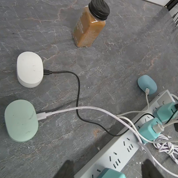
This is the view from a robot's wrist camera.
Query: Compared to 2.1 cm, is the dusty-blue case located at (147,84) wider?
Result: yes
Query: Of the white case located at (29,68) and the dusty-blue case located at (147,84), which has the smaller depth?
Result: the white case
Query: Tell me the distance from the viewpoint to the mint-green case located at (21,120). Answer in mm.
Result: 208 mm
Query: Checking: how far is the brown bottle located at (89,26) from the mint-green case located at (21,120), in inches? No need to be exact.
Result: 8 in
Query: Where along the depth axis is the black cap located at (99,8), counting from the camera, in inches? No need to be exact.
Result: 11 in
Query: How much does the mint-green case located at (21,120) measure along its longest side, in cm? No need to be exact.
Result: 6 cm
